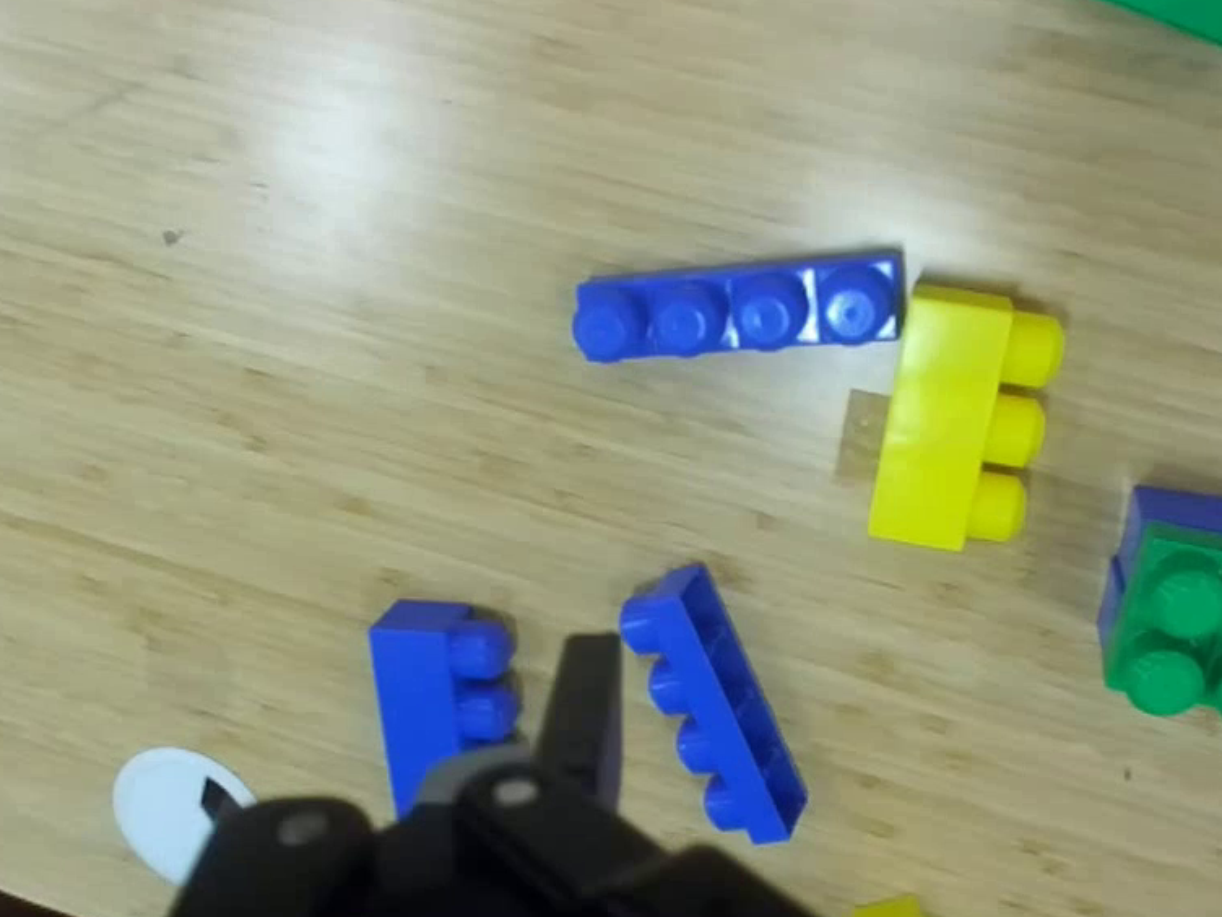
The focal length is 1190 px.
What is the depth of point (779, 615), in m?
0.538
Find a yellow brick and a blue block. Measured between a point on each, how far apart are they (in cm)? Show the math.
Yellow brick: at (979, 345), depth ≈ 44.0 cm
Blue block: at (676, 621), depth ≈ 51.4 cm
Gap across the image ≈ 15.8 cm
Depth gap = 51.4 − 44.0 = 7.4 cm
Straight-line distance = √(gap across the image² + depth gap²) = √(15.8² + 7.4²) = 17.4 cm
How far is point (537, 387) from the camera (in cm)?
52.2
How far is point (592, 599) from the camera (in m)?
0.556
